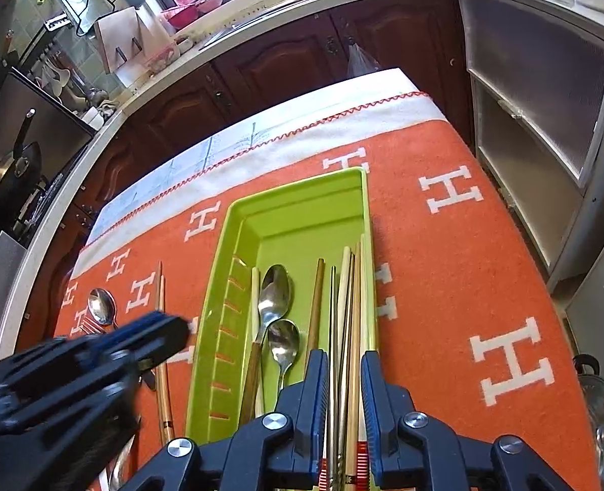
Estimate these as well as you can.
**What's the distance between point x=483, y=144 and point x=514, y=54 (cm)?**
60.3 cm.

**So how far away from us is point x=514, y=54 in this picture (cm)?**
55.7 cm.

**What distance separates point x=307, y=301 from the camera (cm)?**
26.5 cm.

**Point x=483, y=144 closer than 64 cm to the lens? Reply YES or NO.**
NO.

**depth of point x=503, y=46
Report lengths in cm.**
58.9 cm.

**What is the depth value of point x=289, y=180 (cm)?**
39.2 cm.

